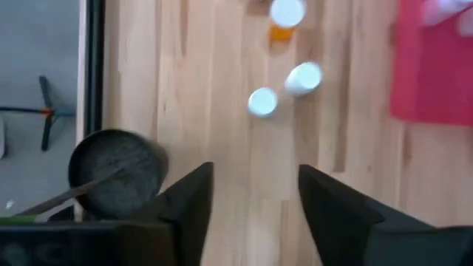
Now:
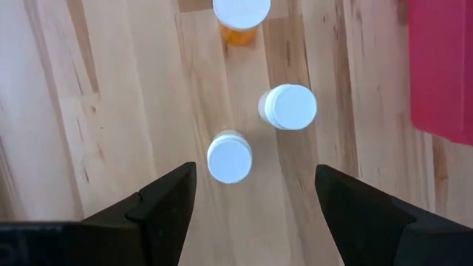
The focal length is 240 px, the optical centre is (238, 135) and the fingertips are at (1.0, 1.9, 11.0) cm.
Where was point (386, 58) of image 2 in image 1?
[376, 67]
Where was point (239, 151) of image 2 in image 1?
[270, 96]
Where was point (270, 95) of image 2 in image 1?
[294, 69]
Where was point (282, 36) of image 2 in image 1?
[308, 41]
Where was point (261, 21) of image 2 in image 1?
[296, 25]
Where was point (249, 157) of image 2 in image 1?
[275, 101]
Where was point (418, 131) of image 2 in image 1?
[394, 121]
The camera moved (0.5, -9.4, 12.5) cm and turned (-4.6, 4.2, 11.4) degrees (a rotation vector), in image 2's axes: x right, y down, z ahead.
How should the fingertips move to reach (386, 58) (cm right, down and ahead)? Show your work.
Match in image 1: (376, 67)
Lens distortion: small
With the camera's turn undone = (376, 67) rotated by (4.6, -4.2, -11.4) degrees = (340, 24)
Disparity in x = 340 - 386 = -46 px
Pixels from centre = 340 - 238 = 102 px
Depth = (focal length * move right - pixels from centre * move ahead) / disparity = (240 * 0.5 - 102 * 12.5) / (-46) = (120 - 1275) / (-46) = -1155 / (-46) = 25.1 cm
Right of the camera ~ 15.6 cm
Down from the camera ~ -8.1 cm
Offset = (right, down, depth) - fingertips = (15.6, -8.1, 25.1) - (1.0, 1.9, 11.0) = (14.6, -10.0, 14.1) cm
Would the fingertips close on that exact spot? no
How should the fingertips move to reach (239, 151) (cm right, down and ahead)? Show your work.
Match in image 1: (270, 96)
Lens distortion: small
With the camera's turn undone = (270, 96) rotated by (4.6, -4.2, -11.4) degrees = (242, 72)
Disparity in y = 72 - 151 = -79 px
Pixels from centre = 72 - 135 = -63 px
Depth = (focal length * move down - pixels from centre * move ahead) / disparity = (240 * (-9.4) - (-63) * 12.5) / (-79) = (-2256 - (-787.5)) / (-79) = -1468.5 / (-79) = 18.6 cm
Right of the camera = (x - centre x) * depth / focal length = (239 - 238) * 18.6 / 240 = 0.1 cm
Down from the camera = (y - centre y) * depth / focal length = (151 - 135) * 18.6 / 240 = 1.2 cm
Offset = (right, down, depth) - fingertips = (0.1, 1.2, 18.6) - (1.0, 1.9, 11.0) = (-0.9, -0.7, 7.6) cm
Would the fingertips close on that exact spot? no
